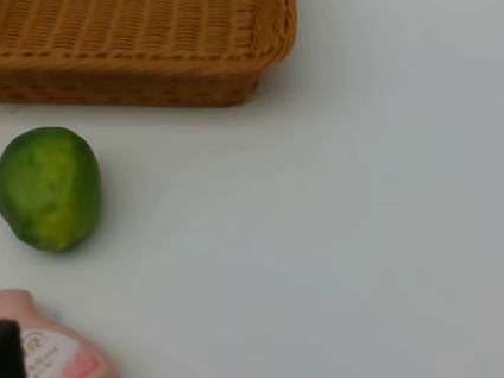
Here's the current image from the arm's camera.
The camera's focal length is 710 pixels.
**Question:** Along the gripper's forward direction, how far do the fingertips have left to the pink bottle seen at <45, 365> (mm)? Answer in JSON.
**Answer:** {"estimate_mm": 184}

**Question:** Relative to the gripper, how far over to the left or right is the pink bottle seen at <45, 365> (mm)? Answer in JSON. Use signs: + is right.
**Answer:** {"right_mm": -100}

